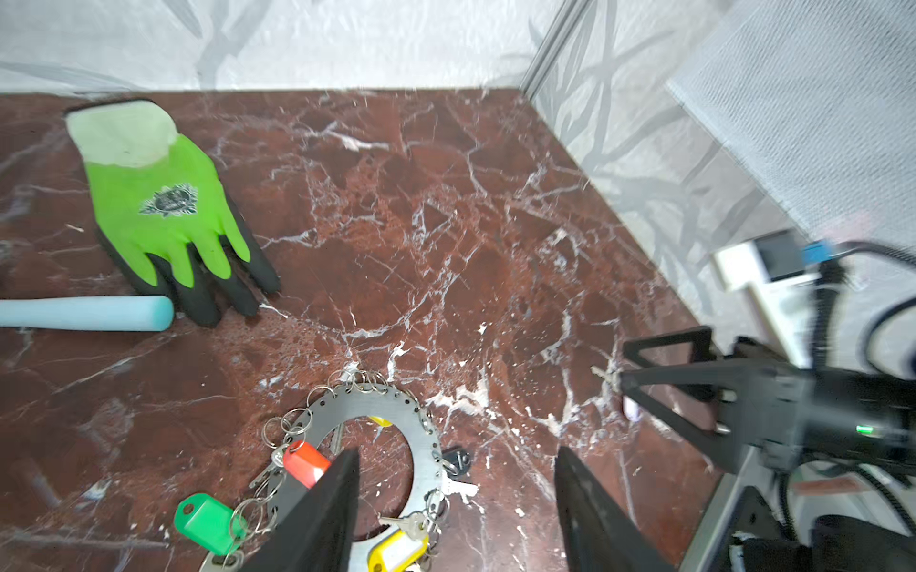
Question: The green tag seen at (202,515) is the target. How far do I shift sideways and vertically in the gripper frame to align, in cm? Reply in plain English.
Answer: Aligning the claw with the green tag seen at (202,515) in the end effector's frame takes 17.6 centimeters left and 14.8 centimeters down.

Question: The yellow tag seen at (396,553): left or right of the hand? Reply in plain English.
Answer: Compared with the jaws, the yellow tag seen at (396,553) is off to the left.

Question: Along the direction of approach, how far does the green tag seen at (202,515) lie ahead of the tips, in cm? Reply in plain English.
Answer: The gripper's remaining advance to be level with the green tag seen at (202,515) is 7.3 centimeters.

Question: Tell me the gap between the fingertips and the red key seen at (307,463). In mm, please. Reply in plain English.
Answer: Straight-line range from the fingertips to the red key seen at (307,463): 215 millimeters.

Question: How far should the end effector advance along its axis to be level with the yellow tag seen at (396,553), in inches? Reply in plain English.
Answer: Looking down the gripper's axis, the fingertips are behind the yellow tag seen at (396,553) by 2.9 inches.

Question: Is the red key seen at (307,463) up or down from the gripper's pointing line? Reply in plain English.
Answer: For pointing at the red key seen at (307,463), the required vertical shift in gripper coordinates is down.

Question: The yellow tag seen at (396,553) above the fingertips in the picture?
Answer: No.

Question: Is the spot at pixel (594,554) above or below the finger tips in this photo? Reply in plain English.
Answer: The spot at pixel (594,554) appears below the finger tips in the photo.

